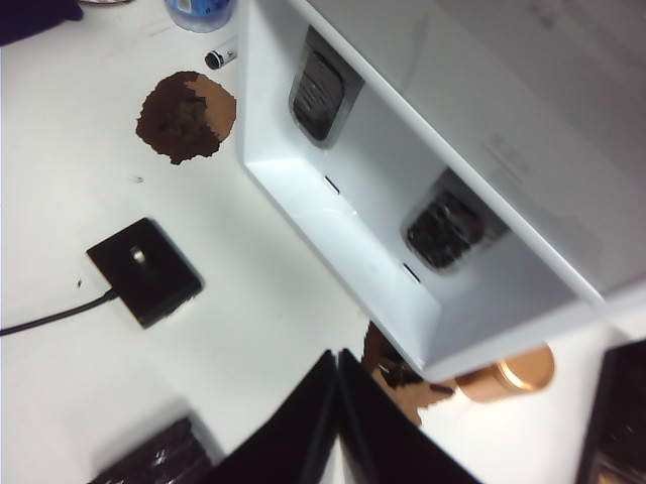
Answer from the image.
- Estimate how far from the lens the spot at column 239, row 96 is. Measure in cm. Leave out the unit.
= 31.8
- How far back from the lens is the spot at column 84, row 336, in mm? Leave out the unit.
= 321
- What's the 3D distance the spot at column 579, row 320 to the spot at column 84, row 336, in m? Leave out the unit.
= 0.306
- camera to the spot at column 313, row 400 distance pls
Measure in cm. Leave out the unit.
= 7.7
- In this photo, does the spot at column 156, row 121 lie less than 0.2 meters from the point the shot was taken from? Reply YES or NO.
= NO
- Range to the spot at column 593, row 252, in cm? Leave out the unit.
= 15.9
